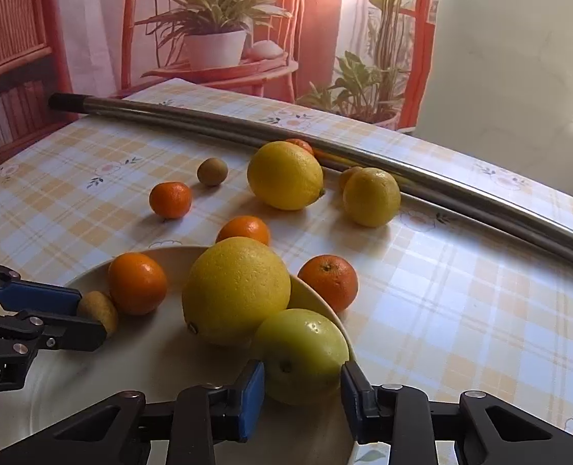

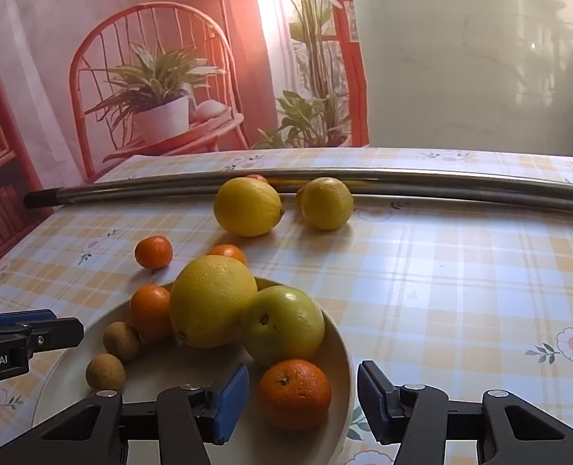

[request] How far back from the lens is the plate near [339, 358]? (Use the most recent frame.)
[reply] 7.4 inches
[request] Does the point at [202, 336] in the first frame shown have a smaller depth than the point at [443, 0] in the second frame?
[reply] yes
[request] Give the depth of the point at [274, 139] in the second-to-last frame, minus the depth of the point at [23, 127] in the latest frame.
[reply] -9.2 inches
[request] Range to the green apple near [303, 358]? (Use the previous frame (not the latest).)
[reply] 5.7 inches
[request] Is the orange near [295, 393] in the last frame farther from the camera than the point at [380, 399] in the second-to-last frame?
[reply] yes
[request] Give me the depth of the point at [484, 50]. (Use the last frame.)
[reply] 43.9 inches
